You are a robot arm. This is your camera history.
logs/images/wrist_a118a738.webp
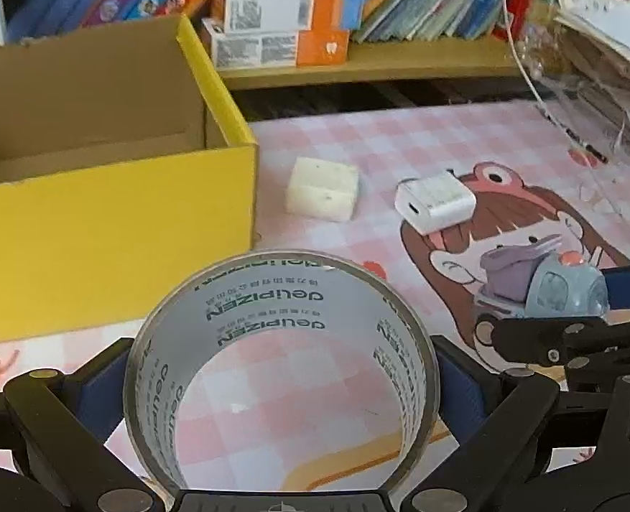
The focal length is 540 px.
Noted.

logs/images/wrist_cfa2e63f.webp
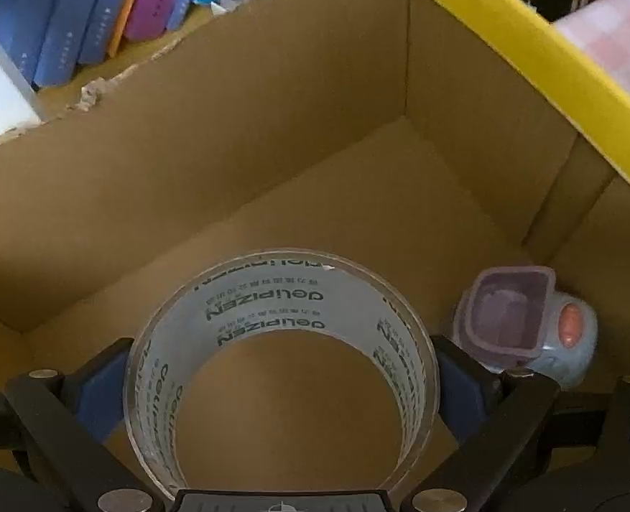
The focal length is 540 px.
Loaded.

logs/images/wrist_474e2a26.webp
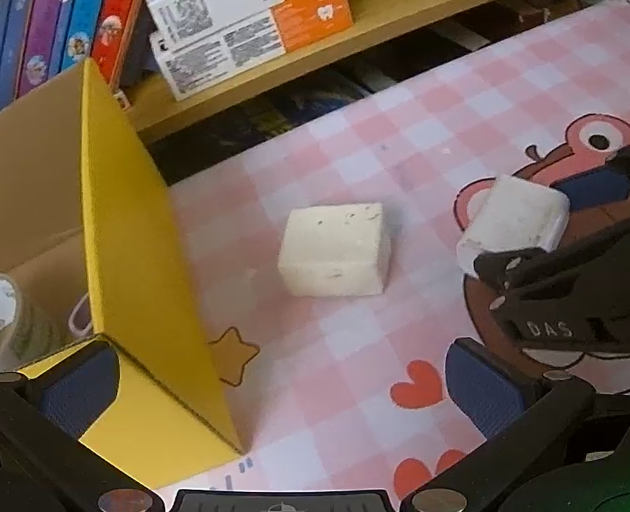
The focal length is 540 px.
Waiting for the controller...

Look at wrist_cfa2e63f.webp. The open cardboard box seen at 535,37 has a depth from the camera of 15.1 centimetres.
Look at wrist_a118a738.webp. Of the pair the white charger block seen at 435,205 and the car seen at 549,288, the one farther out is the white charger block.
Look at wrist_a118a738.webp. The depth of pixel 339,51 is 52.6 centimetres.
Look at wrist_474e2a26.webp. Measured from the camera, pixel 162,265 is 25.8 centimetres away.
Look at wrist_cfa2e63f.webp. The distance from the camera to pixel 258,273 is 15.8 centimetres.
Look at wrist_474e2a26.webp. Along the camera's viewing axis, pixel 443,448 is 21.8 centimetres out.
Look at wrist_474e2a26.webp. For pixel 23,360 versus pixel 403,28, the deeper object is pixel 403,28.
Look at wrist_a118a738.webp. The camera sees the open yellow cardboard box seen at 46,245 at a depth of 25.7 centimetres.
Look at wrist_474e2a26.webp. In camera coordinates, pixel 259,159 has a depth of 36.7 centimetres.
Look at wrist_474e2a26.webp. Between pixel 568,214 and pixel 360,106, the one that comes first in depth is pixel 568,214.
